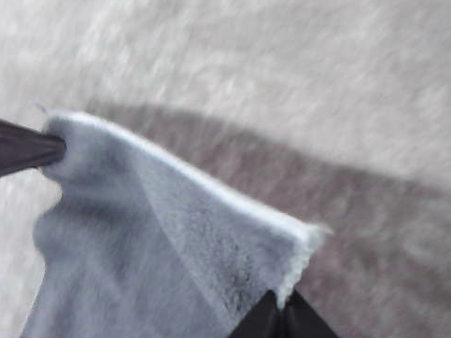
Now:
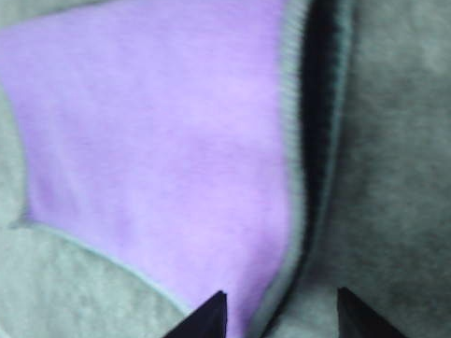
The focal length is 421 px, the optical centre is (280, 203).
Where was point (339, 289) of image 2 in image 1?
on the gripper
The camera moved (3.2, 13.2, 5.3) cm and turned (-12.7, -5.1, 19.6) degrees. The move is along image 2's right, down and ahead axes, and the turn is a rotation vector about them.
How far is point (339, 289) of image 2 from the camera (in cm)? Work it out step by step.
Match in image 1: it moves with the camera, so can't triangulate
Estimated depth ≈ 12.5 cm
